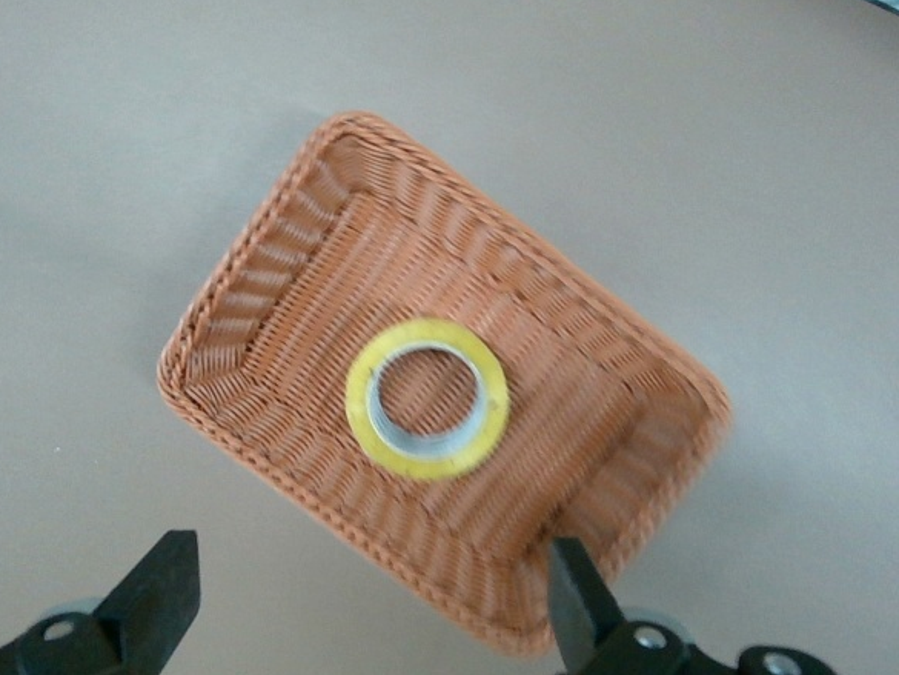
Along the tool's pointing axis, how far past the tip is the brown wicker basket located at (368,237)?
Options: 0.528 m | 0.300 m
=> 0.300 m
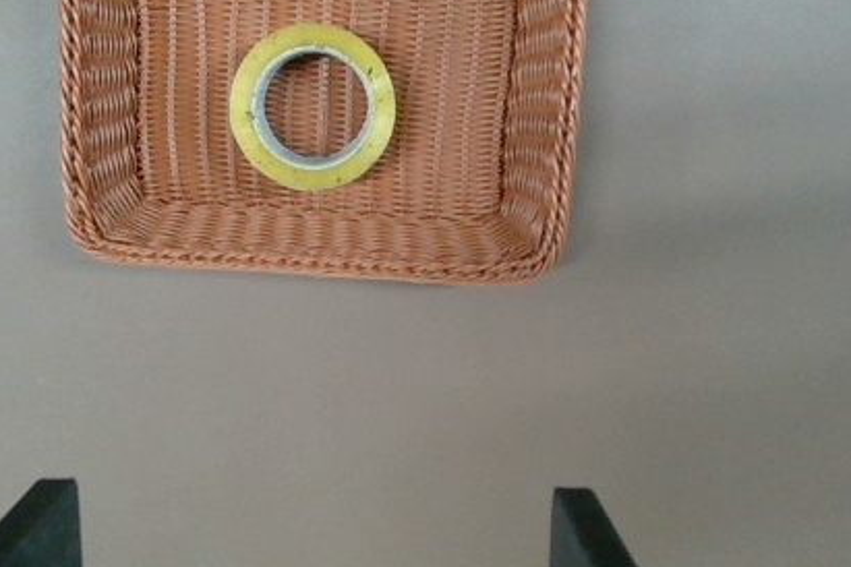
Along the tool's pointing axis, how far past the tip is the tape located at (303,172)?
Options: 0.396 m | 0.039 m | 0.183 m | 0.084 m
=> 0.396 m
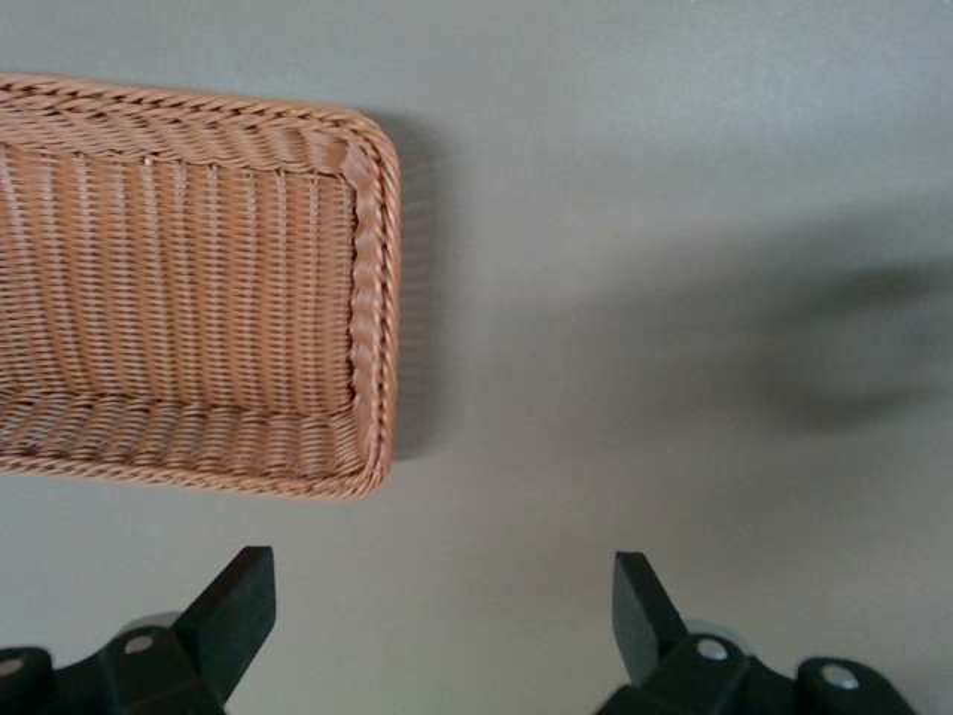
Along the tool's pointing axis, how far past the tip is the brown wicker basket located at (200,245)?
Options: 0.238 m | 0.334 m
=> 0.238 m
